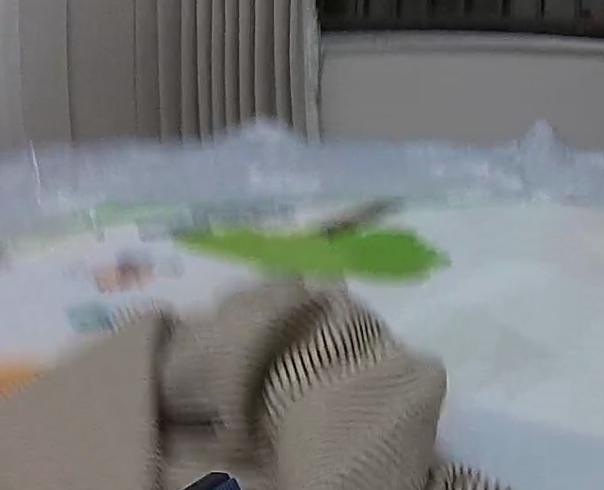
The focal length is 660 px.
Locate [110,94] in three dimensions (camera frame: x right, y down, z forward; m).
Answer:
(-0.685, -0.530, 2.235)

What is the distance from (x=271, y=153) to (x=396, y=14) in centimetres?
127.9

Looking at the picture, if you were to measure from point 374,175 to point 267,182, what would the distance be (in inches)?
6.13

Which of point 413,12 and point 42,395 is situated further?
point 413,12

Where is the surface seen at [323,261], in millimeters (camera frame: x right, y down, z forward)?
(18, 13, 553)

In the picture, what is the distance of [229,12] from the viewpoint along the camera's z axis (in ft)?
7.33

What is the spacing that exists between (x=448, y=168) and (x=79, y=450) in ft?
2.70

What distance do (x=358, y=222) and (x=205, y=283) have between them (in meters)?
0.21

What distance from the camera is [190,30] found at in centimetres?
229.5

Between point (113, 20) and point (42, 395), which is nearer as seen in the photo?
point (42, 395)

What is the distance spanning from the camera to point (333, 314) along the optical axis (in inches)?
10.97

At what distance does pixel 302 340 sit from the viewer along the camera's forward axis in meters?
0.27

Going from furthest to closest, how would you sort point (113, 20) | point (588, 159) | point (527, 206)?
point (113, 20), point (588, 159), point (527, 206)

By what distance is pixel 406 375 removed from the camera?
235mm

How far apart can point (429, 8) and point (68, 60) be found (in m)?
1.22

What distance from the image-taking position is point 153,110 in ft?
7.90

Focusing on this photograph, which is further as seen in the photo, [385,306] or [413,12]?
[413,12]

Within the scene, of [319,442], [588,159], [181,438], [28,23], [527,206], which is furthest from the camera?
[28,23]

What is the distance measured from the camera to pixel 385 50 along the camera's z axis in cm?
218.6

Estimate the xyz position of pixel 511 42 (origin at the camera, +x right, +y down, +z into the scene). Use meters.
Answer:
(0.650, -0.675, 2.017)

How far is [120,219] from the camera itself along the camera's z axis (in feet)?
2.56

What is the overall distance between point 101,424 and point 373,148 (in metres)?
1.04

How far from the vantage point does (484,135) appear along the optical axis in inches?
82.66
